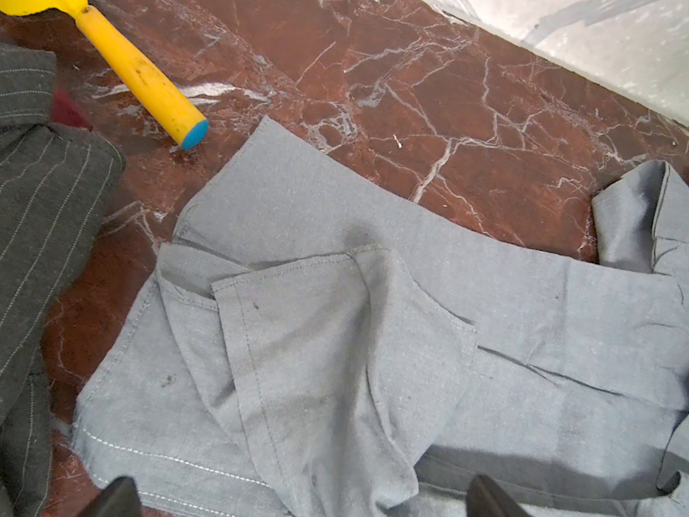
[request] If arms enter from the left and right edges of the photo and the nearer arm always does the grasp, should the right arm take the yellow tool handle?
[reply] no
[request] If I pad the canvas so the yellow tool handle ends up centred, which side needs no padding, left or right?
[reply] right
